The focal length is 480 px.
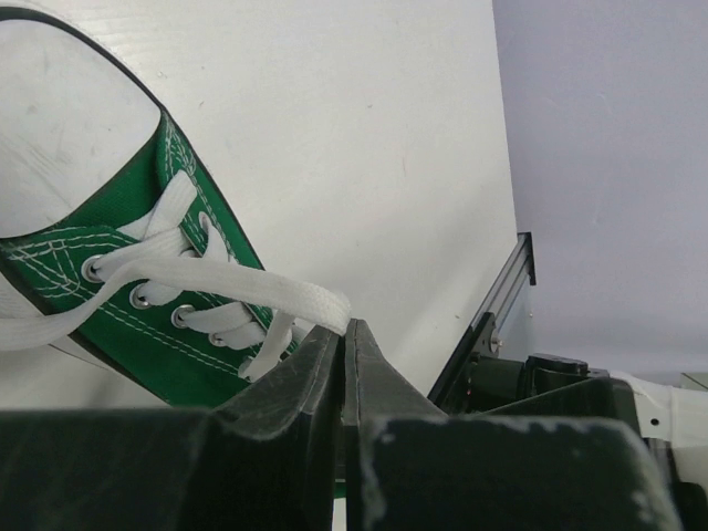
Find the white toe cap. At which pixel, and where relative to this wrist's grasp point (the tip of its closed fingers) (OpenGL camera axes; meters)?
(31, 122), offset (-0.086, 0.057, 0.018)

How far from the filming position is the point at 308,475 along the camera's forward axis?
6.7 cm

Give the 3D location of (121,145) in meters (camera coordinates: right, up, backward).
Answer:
(-0.074, 0.038, -0.153)

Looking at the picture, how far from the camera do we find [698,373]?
2.356 ft

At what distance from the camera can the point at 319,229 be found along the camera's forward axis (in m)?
0.307

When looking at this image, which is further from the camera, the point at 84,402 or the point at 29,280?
the point at 84,402

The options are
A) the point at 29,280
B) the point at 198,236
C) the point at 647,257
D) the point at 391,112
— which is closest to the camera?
the point at 29,280

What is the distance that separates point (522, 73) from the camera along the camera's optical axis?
0.631 m

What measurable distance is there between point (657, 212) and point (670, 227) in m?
0.027

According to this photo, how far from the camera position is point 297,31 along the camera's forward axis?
0.284 m

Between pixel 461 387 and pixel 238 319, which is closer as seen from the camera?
pixel 238 319

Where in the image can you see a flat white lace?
(219, 285)

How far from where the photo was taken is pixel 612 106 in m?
0.601

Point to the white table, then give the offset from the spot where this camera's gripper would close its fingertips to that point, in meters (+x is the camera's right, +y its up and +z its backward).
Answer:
[363, 133], offset (0.009, 0.114, -0.198)

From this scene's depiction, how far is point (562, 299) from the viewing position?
30.11 inches

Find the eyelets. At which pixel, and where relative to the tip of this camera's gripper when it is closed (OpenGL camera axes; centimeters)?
[137, 299], offset (-6.9, 0.7, -1.0)

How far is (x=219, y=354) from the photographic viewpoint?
7.32 inches

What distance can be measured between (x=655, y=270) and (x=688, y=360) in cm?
16.1

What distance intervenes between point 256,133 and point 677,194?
1.936ft

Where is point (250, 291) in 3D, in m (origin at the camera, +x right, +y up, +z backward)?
(-0.030, -0.007, -0.138)

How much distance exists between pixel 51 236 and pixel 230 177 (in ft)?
0.379
